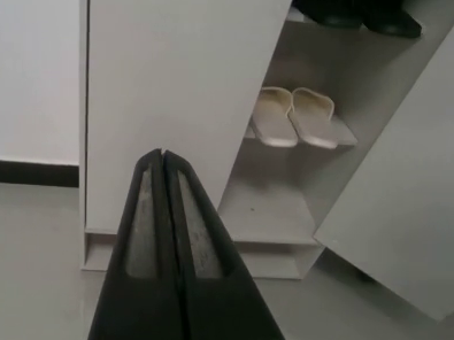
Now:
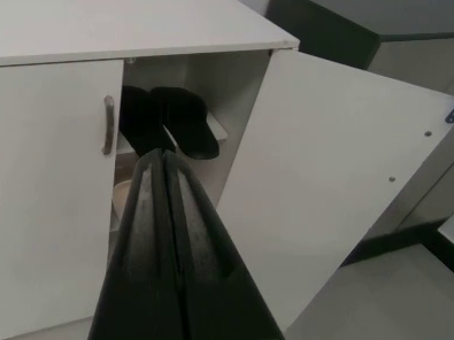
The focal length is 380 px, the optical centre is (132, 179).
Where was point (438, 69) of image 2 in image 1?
out of view
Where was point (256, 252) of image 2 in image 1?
[430, 190]
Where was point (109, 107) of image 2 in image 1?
out of view
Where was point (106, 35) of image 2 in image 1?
out of view
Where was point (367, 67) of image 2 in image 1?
out of view
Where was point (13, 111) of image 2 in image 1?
out of view
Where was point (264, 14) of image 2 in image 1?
out of view
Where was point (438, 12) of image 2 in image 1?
out of view
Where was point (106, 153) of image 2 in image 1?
out of view
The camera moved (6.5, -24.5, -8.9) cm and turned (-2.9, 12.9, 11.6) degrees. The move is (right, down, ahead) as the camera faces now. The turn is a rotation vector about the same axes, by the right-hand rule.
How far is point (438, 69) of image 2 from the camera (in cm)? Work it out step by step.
Match in image 1: out of view, so can't triangulate
Depth by eye ≈ 66.4 cm
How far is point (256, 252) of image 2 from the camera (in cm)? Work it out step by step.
Match in image 1: (430, 190)
Lens distortion: small
Corrected for the turn = (430, 190) rotated by (2.9, -12.9, -11.6) degrees = (307, 126)
Parallax in y = 126 - 252 = -126 px
Pixels from centre = 126 - 179 = -53 px
Depth = (focal length × move down - pixels from centre × move ahead) / parallax = (380 × (-24.5) - (-53) × (-8.9)) / (-126) = (-9310 - 471.7) / (-126) = -9781.7 / (-126) = 77.6 cm
